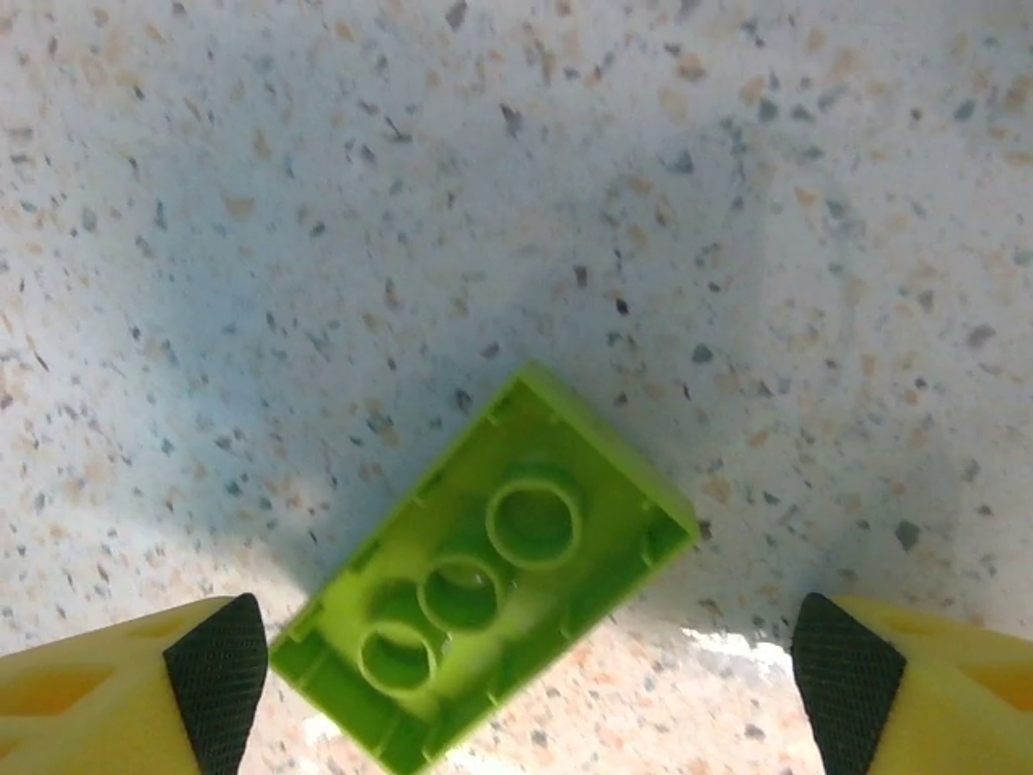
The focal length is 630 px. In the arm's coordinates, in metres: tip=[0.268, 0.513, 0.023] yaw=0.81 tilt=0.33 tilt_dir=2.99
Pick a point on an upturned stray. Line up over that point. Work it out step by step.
Upturned stray: pixel (485, 590)
Spot straight below the gripper: (528, 628)
Error right in the image: about -0.007 m
Error up in the image: about 0.004 m
Image right, in the arm's axes = (cos(yaw), sin(yaw)) = (cos(0.81), sin(0.81)) = (0.689, 0.724)
Image up, in the arm's axes = (-sin(yaw), cos(yaw)) = (-0.724, 0.689)
Move = error right * image right + error up * image up = -0.007 * (0.689, 0.724) + 0.004 * (-0.724, 0.689) = (-0.008, -0.002) m
Target = tip + move = (0.268, 0.513) + (-0.008, -0.002) = (0.260, 0.511) m
Length of the move = sqrt((-0.008)^2 + (-0.002)^2) = 0.008 m
Lined up before moving (within 0.02 m)? 0.008 < 0.02, so yes
